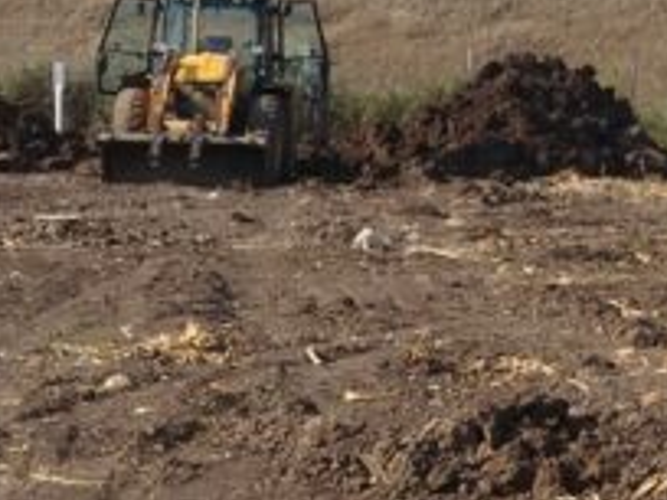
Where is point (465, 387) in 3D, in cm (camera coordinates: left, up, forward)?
(-61, -64, 1121)

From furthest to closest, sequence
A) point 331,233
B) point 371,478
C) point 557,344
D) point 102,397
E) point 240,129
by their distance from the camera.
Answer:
point 240,129 → point 331,233 → point 557,344 → point 102,397 → point 371,478

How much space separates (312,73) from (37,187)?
3.82m

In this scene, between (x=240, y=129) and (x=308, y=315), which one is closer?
(x=308, y=315)

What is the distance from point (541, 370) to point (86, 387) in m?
2.29

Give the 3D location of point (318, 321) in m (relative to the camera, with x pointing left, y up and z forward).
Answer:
(0.09, -0.44, 14.44)

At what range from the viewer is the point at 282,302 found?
15685 millimetres

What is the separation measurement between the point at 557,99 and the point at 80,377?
72.1 feet

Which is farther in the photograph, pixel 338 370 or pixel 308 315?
pixel 308 315

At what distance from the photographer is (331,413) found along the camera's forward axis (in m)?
10.4

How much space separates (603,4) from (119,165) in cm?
2873

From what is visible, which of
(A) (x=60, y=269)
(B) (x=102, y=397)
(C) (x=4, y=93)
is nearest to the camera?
(B) (x=102, y=397)

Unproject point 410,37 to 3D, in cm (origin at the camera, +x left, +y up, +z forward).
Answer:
(-171, 479, 5354)

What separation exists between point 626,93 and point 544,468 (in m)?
38.6

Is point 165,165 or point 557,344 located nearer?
point 557,344

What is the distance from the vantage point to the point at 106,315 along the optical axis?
14.7 meters

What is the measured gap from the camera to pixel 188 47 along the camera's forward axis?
28.8 metres

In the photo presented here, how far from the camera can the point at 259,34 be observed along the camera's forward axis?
28.9 m

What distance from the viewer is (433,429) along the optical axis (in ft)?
29.7

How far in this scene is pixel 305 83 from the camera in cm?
2964

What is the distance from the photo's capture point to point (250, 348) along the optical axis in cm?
1298

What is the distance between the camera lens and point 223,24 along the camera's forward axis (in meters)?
29.0

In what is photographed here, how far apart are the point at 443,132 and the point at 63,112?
247 inches
